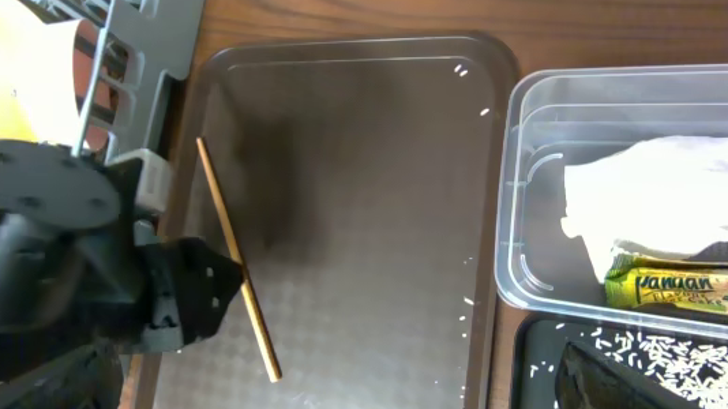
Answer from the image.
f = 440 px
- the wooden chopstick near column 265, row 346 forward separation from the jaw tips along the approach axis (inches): 8.8
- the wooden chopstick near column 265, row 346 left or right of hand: left
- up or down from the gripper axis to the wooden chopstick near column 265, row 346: down
